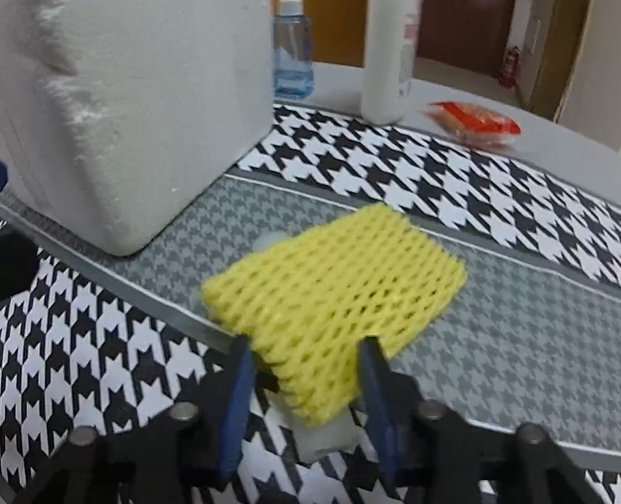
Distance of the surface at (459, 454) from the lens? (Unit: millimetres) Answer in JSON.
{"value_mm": 60}

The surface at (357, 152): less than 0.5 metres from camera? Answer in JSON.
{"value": true}

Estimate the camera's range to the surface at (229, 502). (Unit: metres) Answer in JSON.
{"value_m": 0.098}

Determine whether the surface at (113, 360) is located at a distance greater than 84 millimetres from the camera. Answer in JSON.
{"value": true}

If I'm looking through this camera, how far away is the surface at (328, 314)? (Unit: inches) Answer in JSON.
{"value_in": 5.0}

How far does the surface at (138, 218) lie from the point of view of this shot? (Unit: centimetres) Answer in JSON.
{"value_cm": 16.8}

